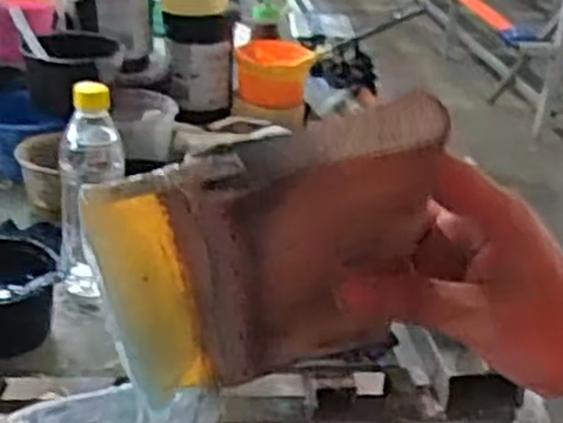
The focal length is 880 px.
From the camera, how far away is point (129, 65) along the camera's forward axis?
1186 millimetres

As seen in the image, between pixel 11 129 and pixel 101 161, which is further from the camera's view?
pixel 11 129

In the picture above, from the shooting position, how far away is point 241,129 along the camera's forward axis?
1242 mm

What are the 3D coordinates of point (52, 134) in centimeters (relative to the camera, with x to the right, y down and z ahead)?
(-26.3, -8.8, 100.1)

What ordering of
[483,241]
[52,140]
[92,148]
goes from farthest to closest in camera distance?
[52,140], [92,148], [483,241]

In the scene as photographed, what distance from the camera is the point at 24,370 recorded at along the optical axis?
0.77 m

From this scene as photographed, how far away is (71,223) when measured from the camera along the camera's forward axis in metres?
0.85

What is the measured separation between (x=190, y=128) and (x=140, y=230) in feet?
2.92

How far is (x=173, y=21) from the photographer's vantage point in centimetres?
122.9

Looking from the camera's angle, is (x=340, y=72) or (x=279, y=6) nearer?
(x=340, y=72)

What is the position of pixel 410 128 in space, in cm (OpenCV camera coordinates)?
(4.3, -2.7, 29.2)

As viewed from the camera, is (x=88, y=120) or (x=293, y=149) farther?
(x=88, y=120)

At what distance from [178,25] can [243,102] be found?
5.63 inches

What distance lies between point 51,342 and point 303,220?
1.730 ft

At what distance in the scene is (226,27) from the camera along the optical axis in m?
1.21

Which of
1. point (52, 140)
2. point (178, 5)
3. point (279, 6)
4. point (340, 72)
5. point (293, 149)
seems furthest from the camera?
point (279, 6)

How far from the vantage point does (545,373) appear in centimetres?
37.2

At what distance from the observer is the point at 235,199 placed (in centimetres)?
28.1

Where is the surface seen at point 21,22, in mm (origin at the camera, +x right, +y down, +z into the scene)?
(-318, -231, 1068)

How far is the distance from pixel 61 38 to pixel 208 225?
2.834 ft

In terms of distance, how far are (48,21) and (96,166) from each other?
0.45 meters

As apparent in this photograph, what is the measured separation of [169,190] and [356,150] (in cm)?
6.2

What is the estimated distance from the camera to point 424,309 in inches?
14.29
